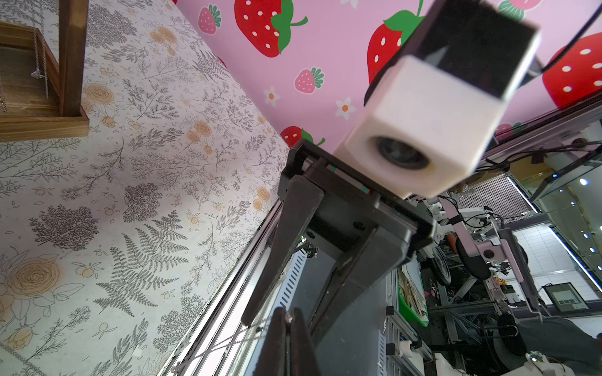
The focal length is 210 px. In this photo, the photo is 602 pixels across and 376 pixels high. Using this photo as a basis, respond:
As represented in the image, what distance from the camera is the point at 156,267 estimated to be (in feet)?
1.056

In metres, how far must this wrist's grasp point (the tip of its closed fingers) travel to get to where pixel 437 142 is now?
0.084

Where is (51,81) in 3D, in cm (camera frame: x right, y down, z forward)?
(-36.4, -16.2, 31.7)

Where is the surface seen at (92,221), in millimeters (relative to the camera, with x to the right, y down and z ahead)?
(-281, 34, 295)

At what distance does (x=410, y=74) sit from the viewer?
0.180 ft

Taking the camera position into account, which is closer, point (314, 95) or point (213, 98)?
point (213, 98)

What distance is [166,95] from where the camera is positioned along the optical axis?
1.518 ft

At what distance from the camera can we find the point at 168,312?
0.310 m

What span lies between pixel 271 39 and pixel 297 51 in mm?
87

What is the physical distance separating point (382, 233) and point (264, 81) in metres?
0.707

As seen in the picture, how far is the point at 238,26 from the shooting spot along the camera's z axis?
25.07 inches

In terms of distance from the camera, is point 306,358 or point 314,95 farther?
point 314,95

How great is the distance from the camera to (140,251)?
0.317 metres

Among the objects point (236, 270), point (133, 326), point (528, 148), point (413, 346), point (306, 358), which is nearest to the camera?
point (306, 358)

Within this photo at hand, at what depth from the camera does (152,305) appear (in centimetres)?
30.1

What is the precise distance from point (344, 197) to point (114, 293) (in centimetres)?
33.4

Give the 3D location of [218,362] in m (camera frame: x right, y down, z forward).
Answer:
(-0.117, 0.244, 0.328)

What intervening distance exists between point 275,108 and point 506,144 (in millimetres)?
671

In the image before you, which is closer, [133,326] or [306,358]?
[306,358]

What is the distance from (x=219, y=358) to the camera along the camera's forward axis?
0.329 metres

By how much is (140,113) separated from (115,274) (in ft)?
0.919

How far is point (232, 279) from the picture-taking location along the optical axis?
1.294 ft

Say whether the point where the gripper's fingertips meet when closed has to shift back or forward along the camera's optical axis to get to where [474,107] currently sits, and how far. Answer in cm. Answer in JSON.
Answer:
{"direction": "back", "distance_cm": 4.3}

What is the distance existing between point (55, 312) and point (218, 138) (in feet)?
1.251

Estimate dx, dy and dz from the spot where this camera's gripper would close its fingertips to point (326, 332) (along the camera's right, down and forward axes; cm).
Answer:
(1.9, 2.2, 2.3)

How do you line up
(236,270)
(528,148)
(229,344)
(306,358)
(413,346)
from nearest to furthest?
(306,358) → (229,344) → (236,270) → (528,148) → (413,346)

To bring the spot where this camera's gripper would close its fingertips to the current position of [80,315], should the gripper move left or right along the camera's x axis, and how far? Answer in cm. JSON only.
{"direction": "left", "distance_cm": 25.7}
